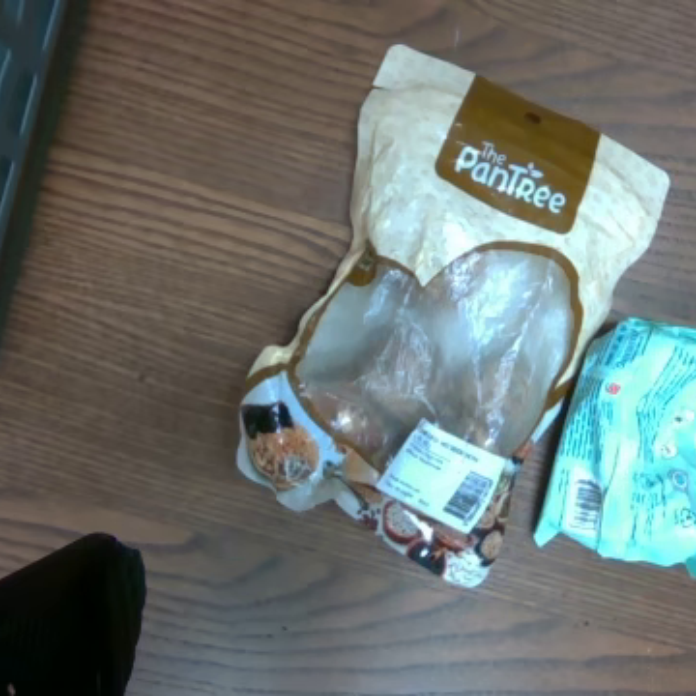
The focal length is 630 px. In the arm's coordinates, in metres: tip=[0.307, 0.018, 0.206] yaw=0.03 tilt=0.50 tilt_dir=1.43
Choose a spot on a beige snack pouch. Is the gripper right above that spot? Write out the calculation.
Beige snack pouch: pixel (399, 406)
Where the gripper would land: (391, 440)
Gap right in the image ≈ 0.002 m
Gap up in the image ≈ 0.016 m
Image right, in the arm's axes = (cos(yaw), sin(yaw)) = (cos(0.03), sin(0.03)) = (1.000, 0.030)
Image up, in the arm's axes = (-sin(yaw), cos(yaw)) = (-0.030, 1.000)
Move = gap right × image right + gap up × image up = 0.002 × (1.000, 0.030) + 0.016 × (-0.030, 1.000) = (0.002, 0.016) m
New position = tip + move = (0.307, 0.018) + (0.002, 0.016) = (0.309, 0.034) m
Length of the move = √(0.002² + 0.016²) = 0.016 m
Lined up (within 0.02 m)? 0.016 < 0.02, so yes
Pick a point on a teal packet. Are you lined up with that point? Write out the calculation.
Teal packet: pixel (666, 374)
Where the gripper would land: (391, 440)
Gap right in the image ≈ 0.123 m
Gap up in the image ≈ 0.031 m
Image right, in the arm's axes = (cos(yaw), sin(yaw)) = (cos(0.03), sin(0.03)) = (1.000, 0.030)
Image up, in the arm's axes = (-sin(yaw), cos(yaw)) = (-0.030, 1.000)
Move = gap right × image right + gap up × image up = 0.123 × (1.000, 0.030) + 0.031 × (-0.030, 1.000) = (0.122, 0.035) m
New position = tip + move = (0.307, 0.018) + (0.122, 0.035) = (0.429, 0.053) m
Length of the move = √(0.122² + 0.035²) = 0.127 m
Lined up (within 0.02 m)? 0.127 ≥ 0.02, so no
